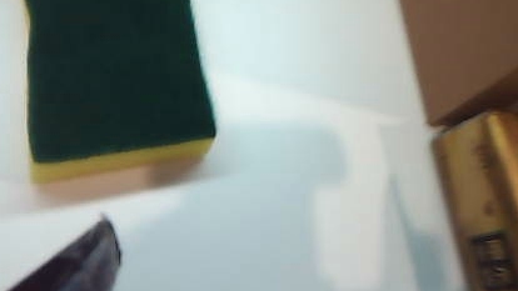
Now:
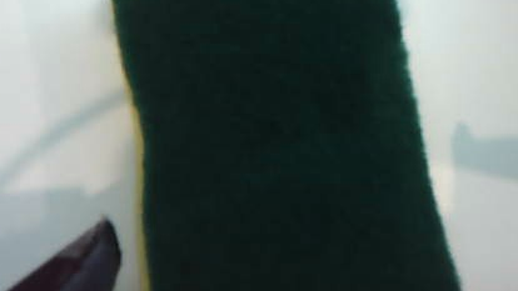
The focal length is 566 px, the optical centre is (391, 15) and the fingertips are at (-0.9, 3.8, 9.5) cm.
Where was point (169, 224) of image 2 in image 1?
[46, 64]
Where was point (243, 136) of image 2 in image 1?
[89, 28]
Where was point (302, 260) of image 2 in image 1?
[118, 87]
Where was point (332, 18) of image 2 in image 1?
out of view
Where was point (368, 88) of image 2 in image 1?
[165, 14]
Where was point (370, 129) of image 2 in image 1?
[164, 33]
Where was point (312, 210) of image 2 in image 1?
[126, 66]
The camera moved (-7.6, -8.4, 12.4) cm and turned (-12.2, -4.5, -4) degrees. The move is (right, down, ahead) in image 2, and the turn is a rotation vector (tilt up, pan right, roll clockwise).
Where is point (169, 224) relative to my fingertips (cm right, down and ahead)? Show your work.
Same point in image 1: (46, 64)
Lens distortion: small
With the camera's turn undone = (46, 64) rotated by (12.2, 4.5, 4) degrees = (103, -78)
Parallax in y = -78 - 224 = -302 px
Pixels from centre = -78 - 15 = -93 px
Depth = (focal length * move down - pixels from centre * move ahead) / parallax = (566 * (-8.4) - (-93) * 12.4) / (-302) = (-4754.4 - (-1153.2)) / (-302) = -3601.2 / (-302) = 11.9 cm
Right of the camera = (x - centre x) * depth / focal length = (169 - 391) * 11.9 / 566 = -4.7 cm
Down from the camera = (y - centre y) * depth / focal length = (224 - 15) * 11.9 / 566 = 4.4 cm
Offset = (right, down, depth) - fingertips = (-4.7, 4.4, 11.9) - (-0.9, 3.8, 9.5) = (-3.8, 0.6, 2.4) cm
Would the fingertips close on that exact spot? no
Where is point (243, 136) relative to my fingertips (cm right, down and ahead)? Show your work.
Same point in image 1: (89, 28)
Lens distortion: small
With the camera's turn undone = (89, 28) rotated by (12.2, 4.5, 4) degrees = (142, -111)
Parallax in y = -111 - 136 = -247 px
Pixels from centre = -111 - 15 = -126 px
Depth = (focal length * move down - pixels from centre * move ahead) / parallax = (566 * (-8.4) - (-126) * 12.4) / (-247) = (-4754.4 - (-1562.4)) / (-247) = -3192 / (-247) = 12.9 cm
Right of the camera = (x - centre x) * depth / focal length = (243 - 391) * 12.9 / 566 = -3.4 cm
Down from the camera = (y - centre y) * depth / focal length = (136 - 15) * 12.9 / 566 = 2.8 cm
Offset = (right, down, depth) - fingertips = (-3.4, 2.8, 12.9) - (-0.9, 3.8, 9.5) = (-2.5, -1.0, 3.4) cm
Would the fingertips close on that exact spot? no
